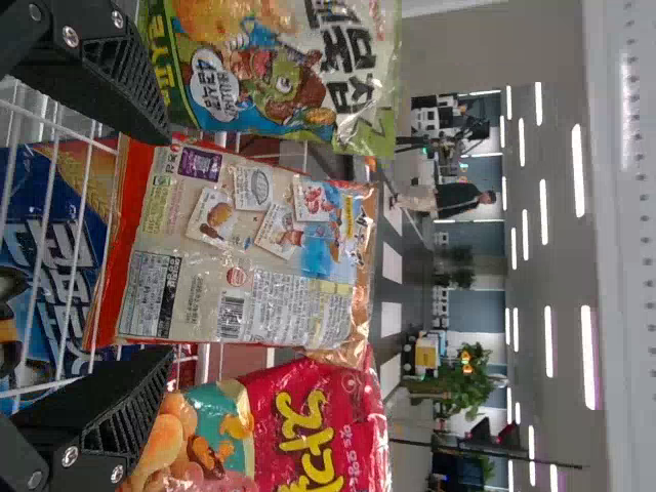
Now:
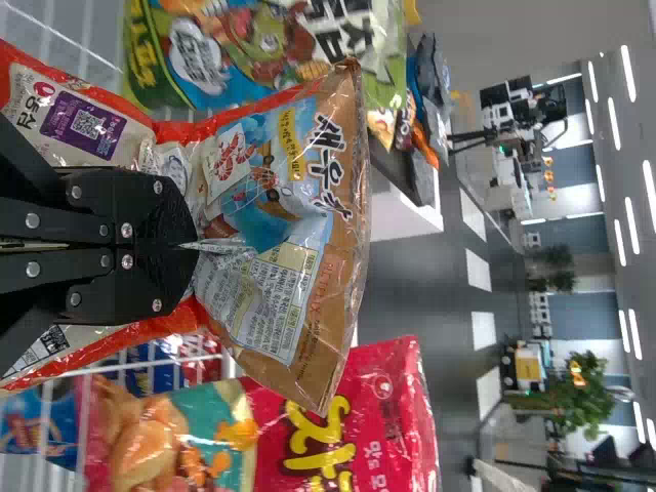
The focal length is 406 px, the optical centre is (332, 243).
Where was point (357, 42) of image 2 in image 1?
[360, 95]
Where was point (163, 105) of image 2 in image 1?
[180, 126]
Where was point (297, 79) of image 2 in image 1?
[305, 121]
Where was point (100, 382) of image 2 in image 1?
hidden
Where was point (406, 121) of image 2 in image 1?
hidden
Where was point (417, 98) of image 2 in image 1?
hidden
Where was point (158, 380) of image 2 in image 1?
hidden
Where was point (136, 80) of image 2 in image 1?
hidden
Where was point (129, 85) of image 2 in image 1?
hidden
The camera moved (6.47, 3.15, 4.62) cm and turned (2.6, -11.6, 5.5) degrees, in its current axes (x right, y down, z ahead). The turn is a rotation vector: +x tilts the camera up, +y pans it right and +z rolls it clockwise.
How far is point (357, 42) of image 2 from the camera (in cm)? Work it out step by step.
Match in image 1: (360, 95)
Lens distortion: small
With the camera's turn undone = (360, 95) rotated by (-2.6, 11.6, -5.5) degrees = (430, 105)
Disparity in x = 430 − 357 = 73 px
Pixels from centre = 430 − 332 = 98 px
Depth = (focal length × move right − pixels from centre × move ahead) / disparity = (406 × 6.47 − 98 × 4.62) / 73 = (2626.82 − 452.76) / 73 = 2174.06 / 73 = 29.8 cm
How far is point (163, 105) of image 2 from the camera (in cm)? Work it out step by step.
Match in image 1: (180, 126)
Lens distortion: small
With the camera's turn undone = (180, 126) rotated by (-2.6, 11.6, -5.5) degrees = (260, 162)
Disparity in x = 260 − 163 = 97 px
Pixels from centre = 260 − 332 = -72 px
Depth = (focal length × move right − pixels from centre × move ahead) / disparity = (406 × 6.47 − (-72) × 4.62) / 97 = (2626.82 − (-332.64)) / 97 = 2959.46 / 97 = 30.5 cm
